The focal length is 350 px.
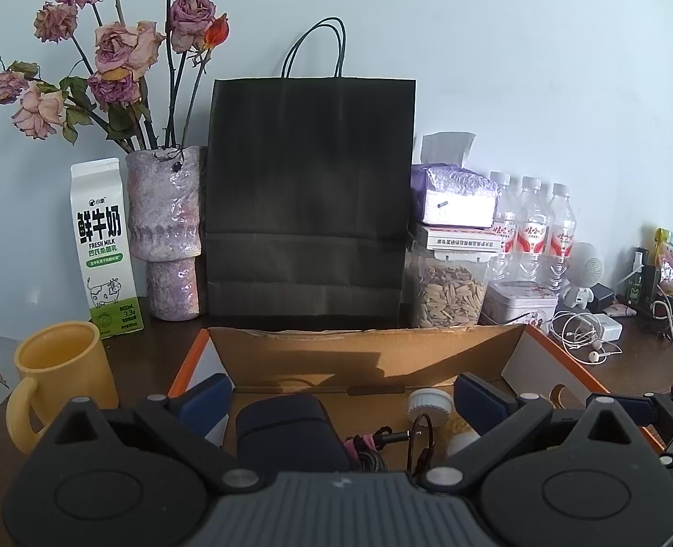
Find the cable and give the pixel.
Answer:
(418, 439)

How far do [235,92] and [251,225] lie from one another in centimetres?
17.2

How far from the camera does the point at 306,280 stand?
443mm

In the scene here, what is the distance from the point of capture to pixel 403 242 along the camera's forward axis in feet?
1.38

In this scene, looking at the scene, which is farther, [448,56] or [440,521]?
[448,56]

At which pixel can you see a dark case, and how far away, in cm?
(283, 422), 22.0 cm

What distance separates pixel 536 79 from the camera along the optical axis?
453 millimetres

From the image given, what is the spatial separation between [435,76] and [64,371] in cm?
58.5

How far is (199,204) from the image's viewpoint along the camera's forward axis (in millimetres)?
426

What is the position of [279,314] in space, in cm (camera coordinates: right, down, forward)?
(-7.5, 5.3, 45.2)

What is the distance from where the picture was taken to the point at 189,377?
0.23 m

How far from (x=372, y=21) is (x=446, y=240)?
0.36 meters

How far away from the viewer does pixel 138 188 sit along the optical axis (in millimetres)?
385

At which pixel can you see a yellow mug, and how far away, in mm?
[61, 376], 207 mm

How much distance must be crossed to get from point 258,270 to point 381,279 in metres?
0.16

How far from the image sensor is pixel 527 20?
1.361 feet

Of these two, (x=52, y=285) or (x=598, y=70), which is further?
(x=52, y=285)

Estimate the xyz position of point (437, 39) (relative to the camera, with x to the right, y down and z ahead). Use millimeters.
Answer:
(154, -367, 437)

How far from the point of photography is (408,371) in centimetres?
33.1

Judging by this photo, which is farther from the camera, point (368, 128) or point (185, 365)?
point (368, 128)
